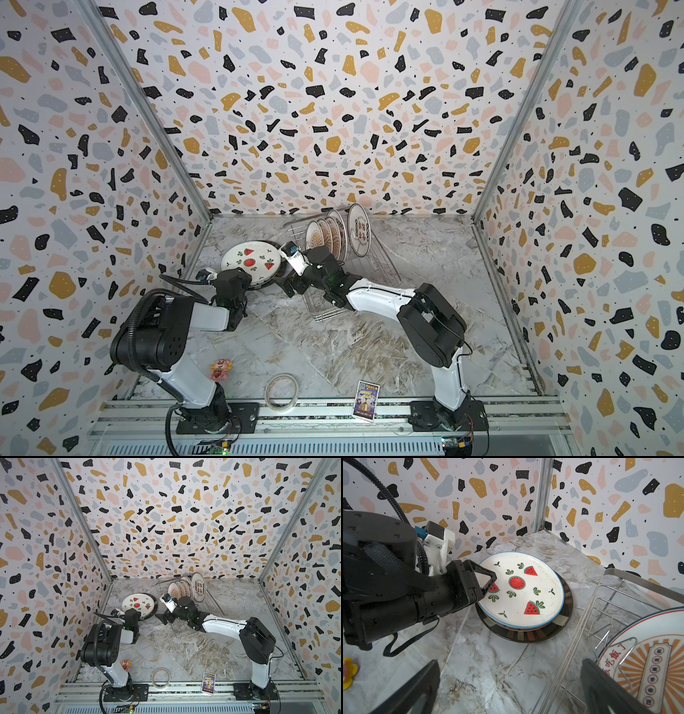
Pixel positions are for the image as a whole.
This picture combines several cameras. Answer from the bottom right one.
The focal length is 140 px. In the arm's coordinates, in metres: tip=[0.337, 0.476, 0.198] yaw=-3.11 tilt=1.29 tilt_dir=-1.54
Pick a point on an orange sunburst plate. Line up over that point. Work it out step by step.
Orange sunburst plate: pixel (674, 668)
Spot straight below the gripper: (509, 712)
Gap right in the image ≈ 0.183 m
Gap up in the image ≈ 0.020 m
Image right, in the arm's axes = (cos(yaw), sin(yaw)) = (cos(-3.11), sin(-3.11)) = (-1.000, -0.032)
Image up, in the arm's axes = (-sin(yaw), cos(yaw)) = (0.032, -1.000)
Move = gap right × image right + gap up × image up = 0.183 × (-1.000, -0.032) + 0.020 × (0.032, -1.000) = (-0.182, -0.026) m
Goal = tip + move = (0.337, 0.476) + (-0.182, -0.026) = (0.155, 0.450) m
Distance to move = √((-0.182)² + (-0.026)²) = 0.184 m
Lined up already (within 0.02 m)? 0.184 ≥ 0.02, so no
